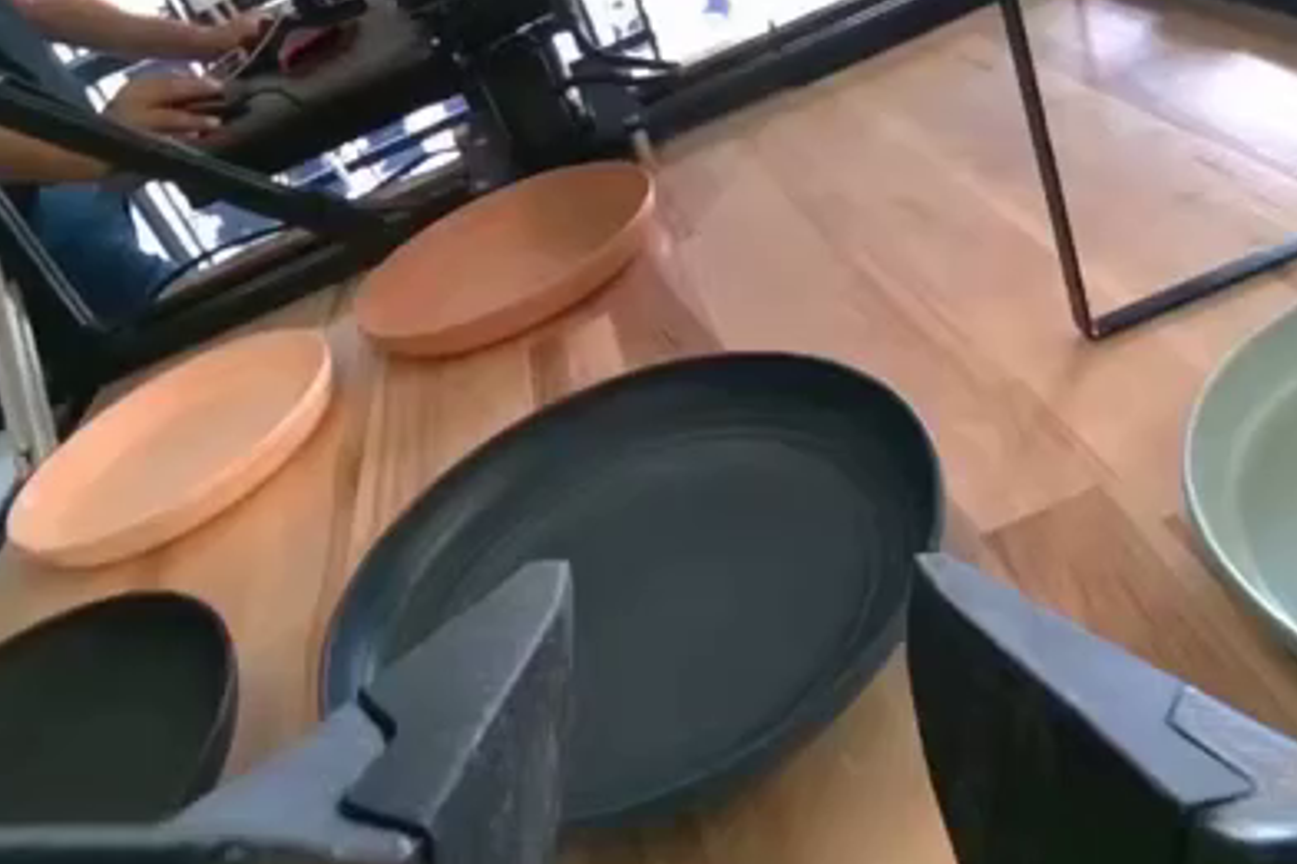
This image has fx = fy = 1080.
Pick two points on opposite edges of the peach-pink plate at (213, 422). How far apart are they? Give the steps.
Actual size ~ 18.3 cm
Edge pixels: (26, 551), (329, 349)
Size in the image = sqrt((329 - 26)**2 + (551 - 349)**2) = 364 px
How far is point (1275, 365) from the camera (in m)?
0.311
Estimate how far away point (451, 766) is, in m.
0.064
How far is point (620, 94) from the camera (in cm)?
73.4
